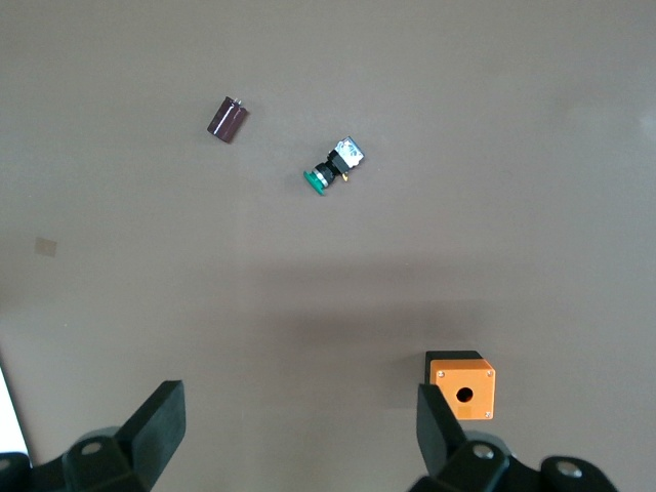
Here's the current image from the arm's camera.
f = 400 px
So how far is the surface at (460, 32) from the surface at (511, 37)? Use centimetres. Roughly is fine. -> 7 centimetres
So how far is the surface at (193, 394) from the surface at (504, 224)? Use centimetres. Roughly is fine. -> 51 centimetres
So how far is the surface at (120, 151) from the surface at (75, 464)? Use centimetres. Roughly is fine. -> 52 centimetres
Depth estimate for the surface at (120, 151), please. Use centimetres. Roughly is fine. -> 54 centimetres
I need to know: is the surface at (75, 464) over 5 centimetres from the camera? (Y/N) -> Y
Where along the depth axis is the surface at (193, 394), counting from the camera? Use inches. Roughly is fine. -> 23 inches
